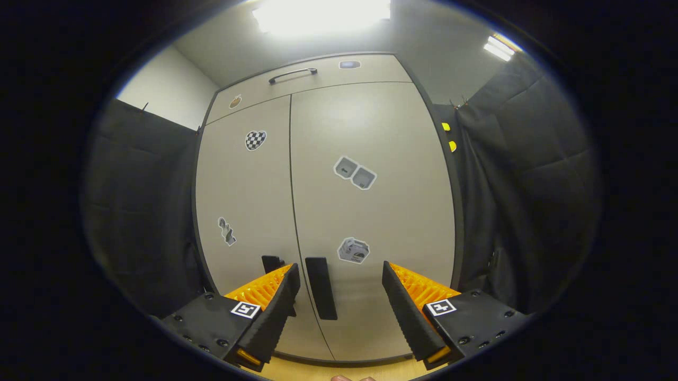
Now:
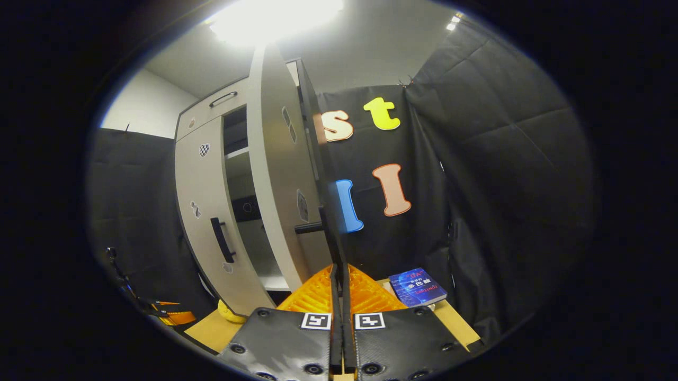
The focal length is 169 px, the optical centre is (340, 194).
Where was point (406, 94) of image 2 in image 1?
[458, 116]
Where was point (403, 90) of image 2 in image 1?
[455, 111]
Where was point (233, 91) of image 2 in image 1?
[310, 68]
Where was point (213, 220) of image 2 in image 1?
[266, 259]
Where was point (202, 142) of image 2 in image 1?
[252, 128]
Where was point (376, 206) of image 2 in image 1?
hidden
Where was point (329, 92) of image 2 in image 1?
hidden
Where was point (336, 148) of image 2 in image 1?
hidden
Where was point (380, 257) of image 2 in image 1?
hidden
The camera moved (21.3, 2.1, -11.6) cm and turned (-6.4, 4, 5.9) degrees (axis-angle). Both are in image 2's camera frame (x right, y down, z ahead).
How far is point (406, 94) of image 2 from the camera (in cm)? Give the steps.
Same point in image 1: (458, 116)
Lens distortion: too large to triangulate
Depth ≈ 91.8 cm
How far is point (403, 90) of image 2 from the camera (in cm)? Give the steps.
Same point in image 1: (455, 111)
Lens distortion: too large to triangulate
Depth ≈ 92.2 cm
